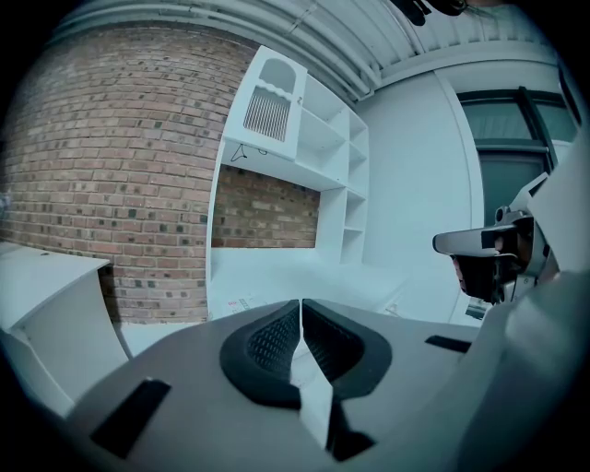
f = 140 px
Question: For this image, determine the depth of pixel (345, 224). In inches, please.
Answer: 44.1 inches

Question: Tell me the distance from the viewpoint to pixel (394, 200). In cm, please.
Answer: 103.8 centimeters

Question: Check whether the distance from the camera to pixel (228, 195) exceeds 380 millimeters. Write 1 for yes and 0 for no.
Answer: 1

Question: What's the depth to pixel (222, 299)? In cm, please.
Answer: 28.1 centimeters

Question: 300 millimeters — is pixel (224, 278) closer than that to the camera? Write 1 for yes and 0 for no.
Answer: 0

